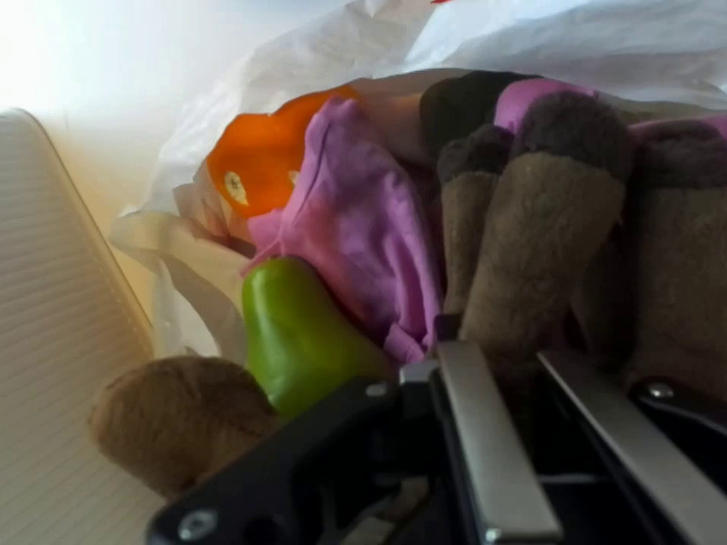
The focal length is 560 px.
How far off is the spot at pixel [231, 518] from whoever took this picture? Roughly 3.2in from the viewpoint.
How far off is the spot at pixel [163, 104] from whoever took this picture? Roughly 11.8in from the viewpoint.
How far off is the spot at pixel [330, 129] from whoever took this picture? Roughly 8.4in from the viewpoint.
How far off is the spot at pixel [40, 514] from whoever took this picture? Roughly 9.2in from the viewpoint.
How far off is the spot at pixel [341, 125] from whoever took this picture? Roughly 8.4in from the viewpoint.
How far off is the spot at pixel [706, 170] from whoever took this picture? Roughly 4.7in from the viewpoint.
